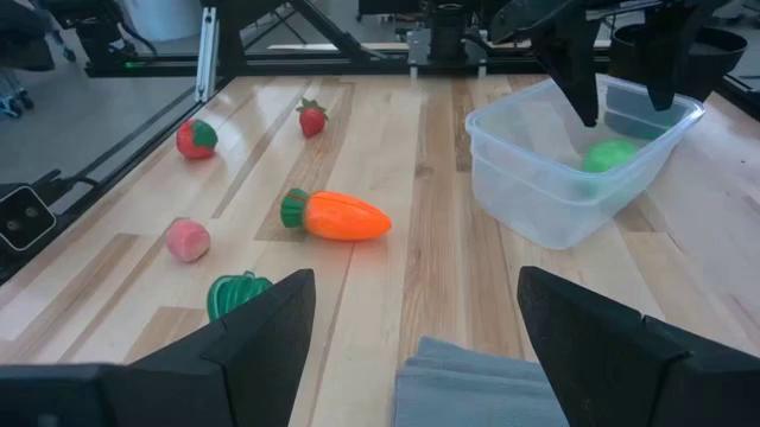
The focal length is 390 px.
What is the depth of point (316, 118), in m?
0.47
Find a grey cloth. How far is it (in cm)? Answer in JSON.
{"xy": [463, 387], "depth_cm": 21.4}
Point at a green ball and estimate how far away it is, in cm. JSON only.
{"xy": [610, 152], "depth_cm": 33.2}
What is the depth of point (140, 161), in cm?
44.6
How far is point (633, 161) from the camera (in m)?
0.25
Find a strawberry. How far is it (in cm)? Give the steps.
Location: (312, 118)
Edges: (307, 99), (317, 133)
Size in pixels = sqrt((317 - 307)^2 + (133 - 99)^2) = 35 px
Real size ≈ 4.0 cm
Distance from the camera = focal length * real size / size in pixels = 390 * 4.0 / 35 = 44.6 cm
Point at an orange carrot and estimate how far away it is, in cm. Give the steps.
Location: (336, 217)
Edges: (282, 207), (391, 225)
Size in pixels = sqrt((391 - 282)^2 + (225 - 207)^2) = 110 px
Real size ≈ 9.0 cm
Distance from the camera = focal length * real size / size in pixels = 390 * 9.0 / 110 = 31.9 cm
